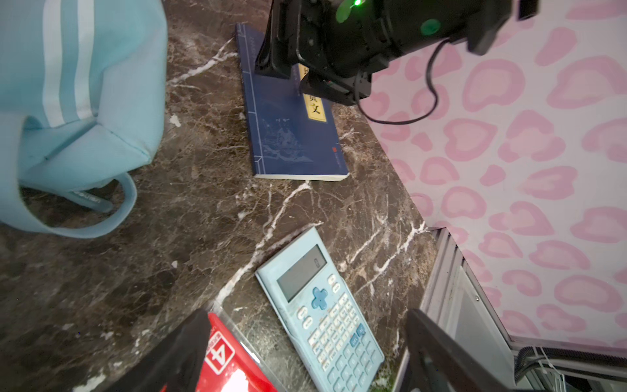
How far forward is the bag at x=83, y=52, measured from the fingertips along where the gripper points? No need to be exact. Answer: Roughly 10 centimeters ahead of the tips.
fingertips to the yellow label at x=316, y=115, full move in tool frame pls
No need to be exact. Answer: Travel 2 centimeters right, 4 centimeters up and 26 centimeters forward.
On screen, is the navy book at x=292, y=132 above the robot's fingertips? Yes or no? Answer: Yes.
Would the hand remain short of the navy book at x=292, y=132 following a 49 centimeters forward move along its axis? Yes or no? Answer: no
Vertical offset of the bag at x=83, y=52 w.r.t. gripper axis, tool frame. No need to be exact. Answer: 10 centimeters up relative to the gripper axis.
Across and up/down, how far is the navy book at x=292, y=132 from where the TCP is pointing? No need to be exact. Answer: 1 centimeter left and 3 centimeters up, roughly.
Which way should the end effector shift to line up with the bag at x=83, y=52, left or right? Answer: Pretty sure it's left.
